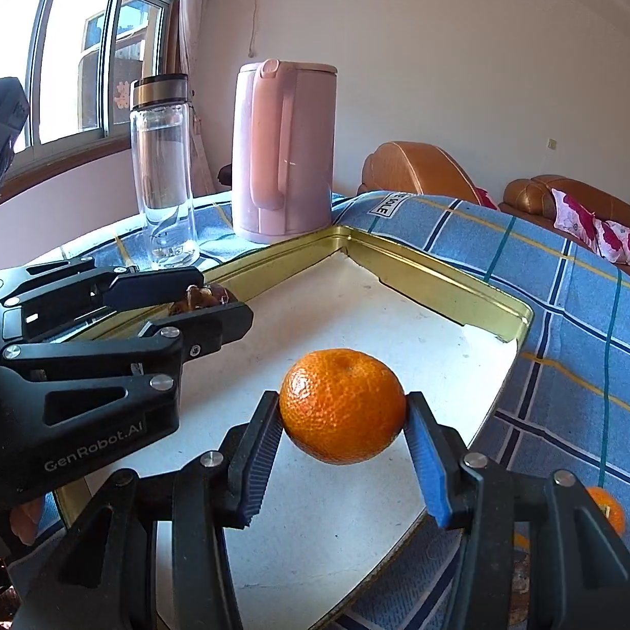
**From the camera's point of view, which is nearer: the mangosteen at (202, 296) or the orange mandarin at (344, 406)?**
The orange mandarin.

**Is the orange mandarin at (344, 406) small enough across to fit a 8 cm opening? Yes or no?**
Yes.

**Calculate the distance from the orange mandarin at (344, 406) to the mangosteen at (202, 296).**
9.0 cm.

